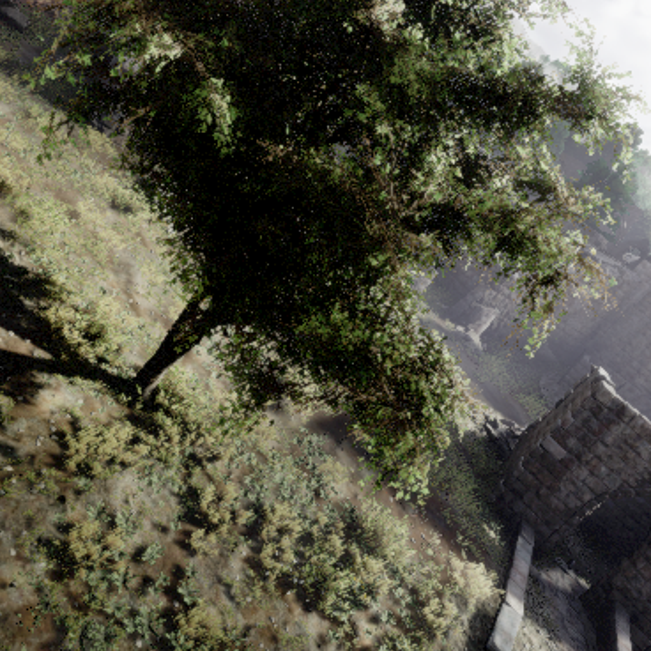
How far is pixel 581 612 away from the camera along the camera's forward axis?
636 inches

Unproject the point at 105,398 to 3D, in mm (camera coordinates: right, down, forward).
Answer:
(-4197, 1390, 10803)

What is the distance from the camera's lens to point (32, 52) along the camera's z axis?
1906 cm

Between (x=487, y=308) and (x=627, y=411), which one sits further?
(x=487, y=308)

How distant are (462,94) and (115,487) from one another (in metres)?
8.09

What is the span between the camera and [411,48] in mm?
6471

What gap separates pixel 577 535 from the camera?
68.0ft

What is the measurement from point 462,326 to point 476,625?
1914 centimetres

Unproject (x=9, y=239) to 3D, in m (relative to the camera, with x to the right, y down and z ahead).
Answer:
(-6.69, -1.83, 11.99)

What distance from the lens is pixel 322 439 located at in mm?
14192

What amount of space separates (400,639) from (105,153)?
1583 centimetres

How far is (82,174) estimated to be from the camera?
633 inches

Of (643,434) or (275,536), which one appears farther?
(643,434)

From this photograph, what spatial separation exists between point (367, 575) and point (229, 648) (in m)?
3.50

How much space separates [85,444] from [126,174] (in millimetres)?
10900

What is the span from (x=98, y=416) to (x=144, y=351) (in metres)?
2.51

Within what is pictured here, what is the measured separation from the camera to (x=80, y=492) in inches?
355

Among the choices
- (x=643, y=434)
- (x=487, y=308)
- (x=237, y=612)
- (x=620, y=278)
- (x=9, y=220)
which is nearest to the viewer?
(x=237, y=612)

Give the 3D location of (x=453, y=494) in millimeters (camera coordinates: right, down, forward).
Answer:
(3423, 4502, 15147)

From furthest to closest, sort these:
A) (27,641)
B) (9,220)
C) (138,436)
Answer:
(9,220) → (138,436) → (27,641)

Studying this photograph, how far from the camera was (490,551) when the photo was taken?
14505mm

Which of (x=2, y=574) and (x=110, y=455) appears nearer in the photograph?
(x=2, y=574)

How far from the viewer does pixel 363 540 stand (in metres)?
12.2
